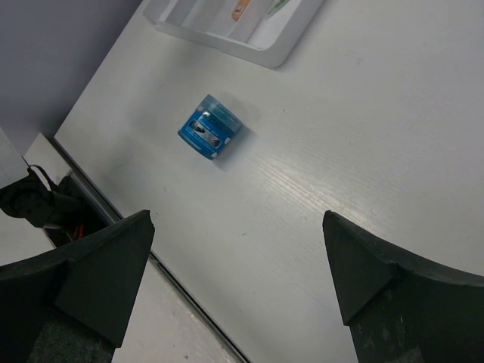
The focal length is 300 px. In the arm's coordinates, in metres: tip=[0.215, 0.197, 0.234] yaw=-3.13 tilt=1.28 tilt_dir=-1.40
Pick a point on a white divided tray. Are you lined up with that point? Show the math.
White divided tray: pixel (261, 39)
Spot straight below the gripper: (334, 259)
Offset right in the image ≈ -0.078 m
Offset up in the image ≈ 0.339 m
Image right, in the arm's axes = (cos(yaw), sin(yaw)) = (cos(-3.13), sin(-3.13)) = (-1.000, -0.012)
Image up, in the arm's axes = (-sin(yaw), cos(yaw)) = (0.012, -1.000)
Move = offset right · image right + offset up · image up = -0.078 · (-1.000, -0.012) + 0.339 · (0.012, -1.000) = (0.082, -0.338) m
Goal = tip + move = (0.215, 0.197) + (0.082, -0.338) = (0.297, -0.141) m
Distance to move = √(0.082² + (-0.338)²) = 0.348 m
Lined up (within 0.02 m)? 0.348 ≥ 0.02, so no
